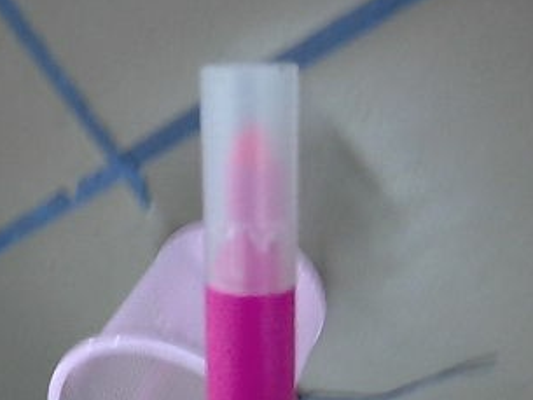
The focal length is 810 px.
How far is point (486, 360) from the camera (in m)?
0.35
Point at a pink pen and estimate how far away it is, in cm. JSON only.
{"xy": [250, 102], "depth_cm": 12.4}
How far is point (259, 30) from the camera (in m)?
0.30
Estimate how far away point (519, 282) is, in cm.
32.4
